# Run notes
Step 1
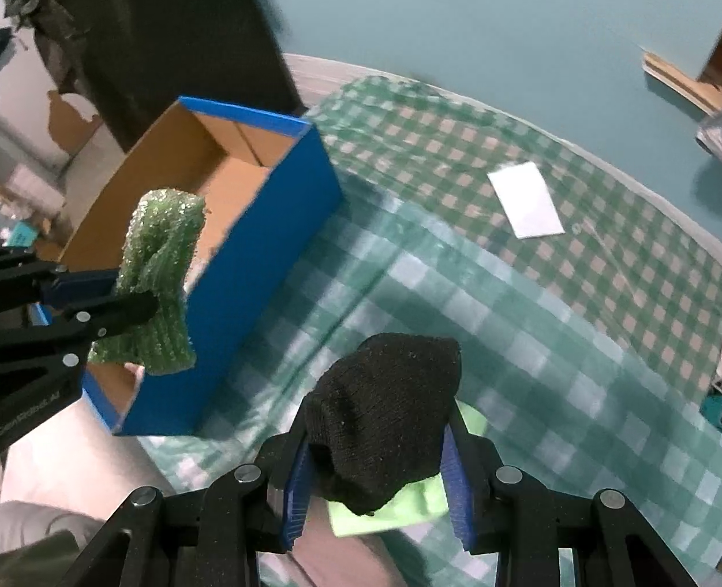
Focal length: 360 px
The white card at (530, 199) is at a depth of 0.684 m.
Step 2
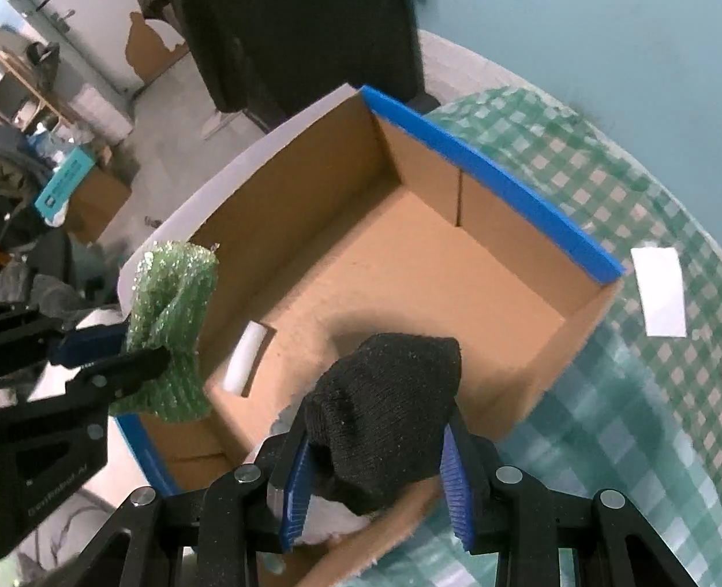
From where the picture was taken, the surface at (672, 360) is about 0.480 m away.
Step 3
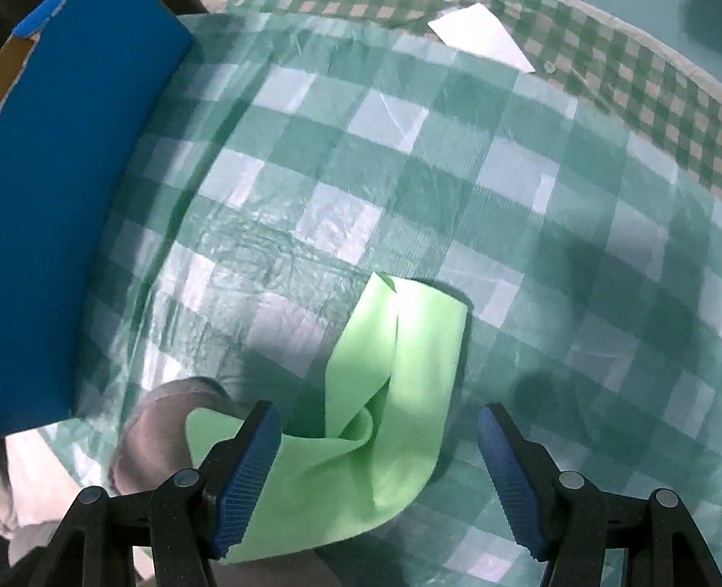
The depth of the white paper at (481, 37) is 0.172 m.
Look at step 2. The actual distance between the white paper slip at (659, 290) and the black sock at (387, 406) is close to 0.711 m.
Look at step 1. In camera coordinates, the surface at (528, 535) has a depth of 0.053 m.
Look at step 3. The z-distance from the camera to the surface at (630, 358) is 0.132 m.
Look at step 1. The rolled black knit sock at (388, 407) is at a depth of 0.102 m.
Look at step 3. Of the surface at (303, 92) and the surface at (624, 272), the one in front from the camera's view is the surface at (624, 272).
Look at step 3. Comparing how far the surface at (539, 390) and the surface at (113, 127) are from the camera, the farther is the surface at (113, 127).
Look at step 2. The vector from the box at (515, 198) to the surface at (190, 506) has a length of 0.219 m.
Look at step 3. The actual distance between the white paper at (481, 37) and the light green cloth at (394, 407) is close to 0.220 m.
